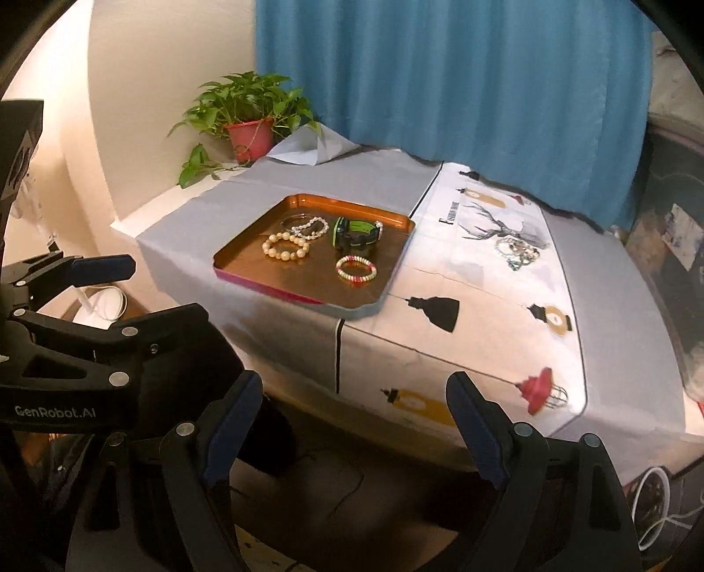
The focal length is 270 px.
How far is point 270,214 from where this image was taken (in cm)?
45.5

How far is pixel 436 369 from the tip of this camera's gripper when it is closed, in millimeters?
175

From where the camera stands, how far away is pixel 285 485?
1.850 feet

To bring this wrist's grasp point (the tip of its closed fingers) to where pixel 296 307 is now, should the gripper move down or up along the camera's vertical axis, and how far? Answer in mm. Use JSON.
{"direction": "up", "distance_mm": 25}

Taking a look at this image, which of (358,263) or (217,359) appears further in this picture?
(358,263)

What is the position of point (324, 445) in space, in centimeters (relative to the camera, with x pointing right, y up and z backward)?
(-7.8, -39.7, -65.1)

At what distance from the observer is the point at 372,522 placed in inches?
19.78

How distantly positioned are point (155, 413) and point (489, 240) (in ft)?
1.834

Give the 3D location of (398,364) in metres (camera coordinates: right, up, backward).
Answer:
(0.050, -0.074, -0.293)

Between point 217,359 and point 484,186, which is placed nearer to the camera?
point 217,359

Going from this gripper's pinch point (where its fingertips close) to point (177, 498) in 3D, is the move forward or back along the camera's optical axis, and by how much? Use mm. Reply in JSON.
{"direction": "back", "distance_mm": 87}

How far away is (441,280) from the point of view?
0.359 metres

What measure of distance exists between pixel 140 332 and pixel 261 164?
769 millimetres

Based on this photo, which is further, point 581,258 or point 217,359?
point 581,258

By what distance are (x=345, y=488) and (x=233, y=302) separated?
0.543 meters

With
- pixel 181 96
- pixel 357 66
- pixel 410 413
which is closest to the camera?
pixel 410 413

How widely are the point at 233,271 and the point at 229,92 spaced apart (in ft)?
1.691

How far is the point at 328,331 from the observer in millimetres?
311

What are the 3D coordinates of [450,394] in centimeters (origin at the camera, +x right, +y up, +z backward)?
(4.2, -4.2, -10.6)

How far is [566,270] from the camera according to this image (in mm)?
401

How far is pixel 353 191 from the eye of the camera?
55.9 cm

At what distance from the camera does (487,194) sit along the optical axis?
0.623m

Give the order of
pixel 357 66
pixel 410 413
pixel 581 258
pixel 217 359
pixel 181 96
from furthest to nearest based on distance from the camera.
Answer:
pixel 357 66
pixel 181 96
pixel 581 258
pixel 410 413
pixel 217 359

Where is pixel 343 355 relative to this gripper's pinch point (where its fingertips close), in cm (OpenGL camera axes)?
(-1.3, -3.4, -19.9)

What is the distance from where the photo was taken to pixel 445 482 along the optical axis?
567 mm

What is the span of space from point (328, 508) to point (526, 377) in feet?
1.899

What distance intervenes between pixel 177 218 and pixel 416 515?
2.988 ft
